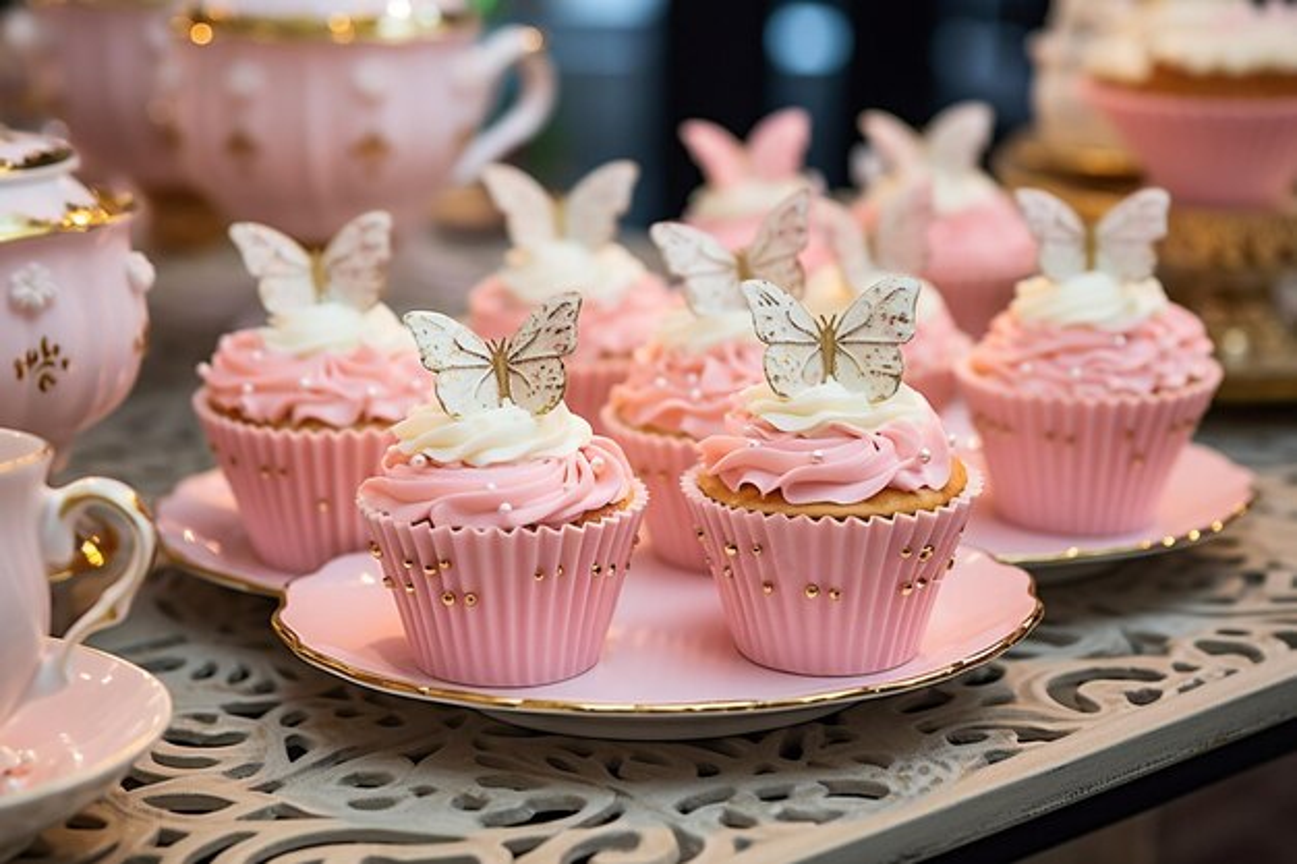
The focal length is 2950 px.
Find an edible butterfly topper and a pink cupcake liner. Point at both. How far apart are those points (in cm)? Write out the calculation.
Edible butterfly topper: at (836, 338), depth ≈ 73.9 cm
Pink cupcake liner: at (827, 581), depth ≈ 73.6 cm
Gap in the image plane ≈ 6.1 cm
Depth gap = 73.9 − 73.6 = 0.3 cm
Straight-line distance = √(gap in the image plane² + depth gap²) = √(6.1² + 0.3²) = 6.1 cm
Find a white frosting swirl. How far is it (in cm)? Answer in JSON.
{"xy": [492, 434], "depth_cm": 72.7}
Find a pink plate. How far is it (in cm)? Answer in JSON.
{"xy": [653, 655], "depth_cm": 75.6}
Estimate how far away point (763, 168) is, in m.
1.050
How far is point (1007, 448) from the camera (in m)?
0.858
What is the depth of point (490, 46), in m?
1.049
